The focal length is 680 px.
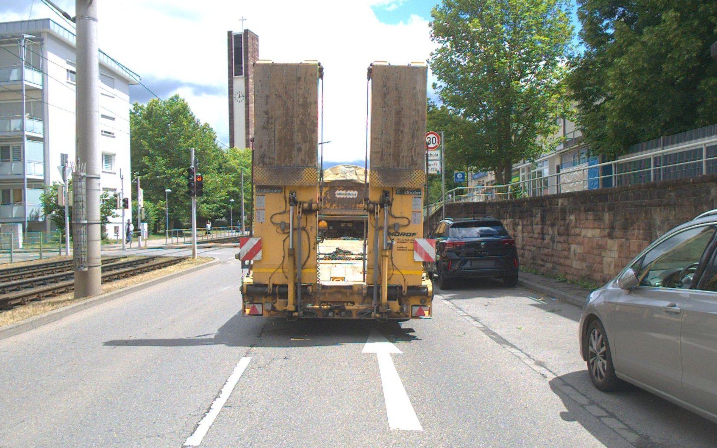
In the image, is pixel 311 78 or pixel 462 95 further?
pixel 462 95

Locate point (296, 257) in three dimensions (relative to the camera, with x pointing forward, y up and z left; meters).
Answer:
(8.85, -0.41, 0.81)

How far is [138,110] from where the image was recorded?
219 ft

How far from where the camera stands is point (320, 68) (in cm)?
885

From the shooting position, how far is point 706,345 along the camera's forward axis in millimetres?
4549

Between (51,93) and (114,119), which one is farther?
(114,119)

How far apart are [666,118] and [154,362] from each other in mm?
13512

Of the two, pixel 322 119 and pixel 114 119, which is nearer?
pixel 322 119

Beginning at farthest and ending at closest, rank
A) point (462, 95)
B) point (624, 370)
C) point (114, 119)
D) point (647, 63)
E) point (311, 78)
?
point (114, 119)
point (462, 95)
point (647, 63)
point (311, 78)
point (624, 370)

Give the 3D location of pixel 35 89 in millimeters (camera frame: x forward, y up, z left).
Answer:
(44632, 8370, 21151)

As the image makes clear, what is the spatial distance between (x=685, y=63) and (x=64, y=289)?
1506 cm

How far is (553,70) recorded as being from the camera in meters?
25.0

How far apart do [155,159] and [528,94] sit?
45.5 meters

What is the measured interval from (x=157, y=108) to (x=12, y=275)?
44.4 m

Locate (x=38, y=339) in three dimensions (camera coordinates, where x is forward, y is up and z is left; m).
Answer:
(8.71, -1.41, 4.09)

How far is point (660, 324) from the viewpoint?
5.19 metres

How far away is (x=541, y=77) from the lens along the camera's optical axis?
91.8ft

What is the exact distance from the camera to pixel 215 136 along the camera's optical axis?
69877mm

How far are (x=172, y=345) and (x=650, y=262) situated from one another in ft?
18.4

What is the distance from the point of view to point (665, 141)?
16453mm

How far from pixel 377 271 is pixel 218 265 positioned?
1565cm

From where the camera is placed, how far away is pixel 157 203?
63.4 m

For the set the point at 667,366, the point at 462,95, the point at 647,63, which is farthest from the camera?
the point at 462,95
